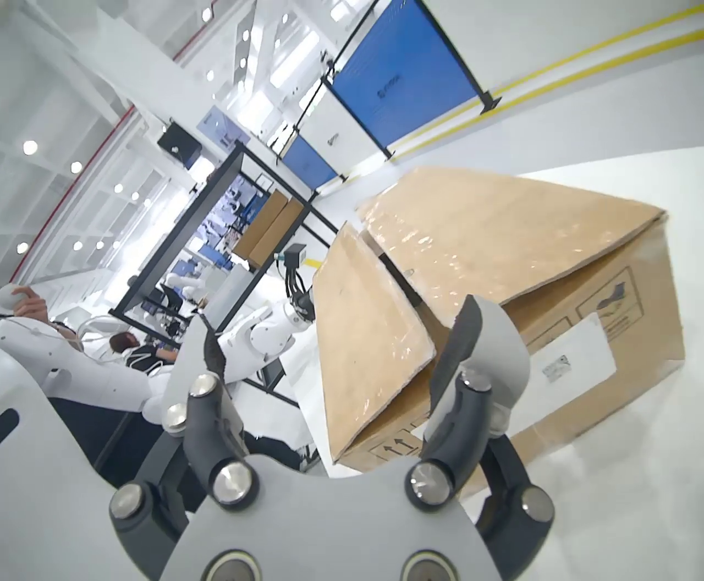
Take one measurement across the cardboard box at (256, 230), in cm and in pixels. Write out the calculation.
Physical size ≈ 29.3 cm
Endpoints: (239, 256), (282, 193)
Size in pixels = √((282 - 239)² + (256 - 193)²) = 76 px
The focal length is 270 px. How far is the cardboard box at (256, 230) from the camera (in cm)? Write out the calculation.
Depth = focal length × physical size / size in pixels = 270 × 29.3 / 76 = 104.1 cm
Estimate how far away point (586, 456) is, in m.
0.20
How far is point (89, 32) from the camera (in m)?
2.82
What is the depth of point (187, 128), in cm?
347.8
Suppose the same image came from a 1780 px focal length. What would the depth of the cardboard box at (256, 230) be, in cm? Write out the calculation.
Depth = focal length × physical size / size in pixels = 1780 × 29.3 / 76 = 686.2 cm
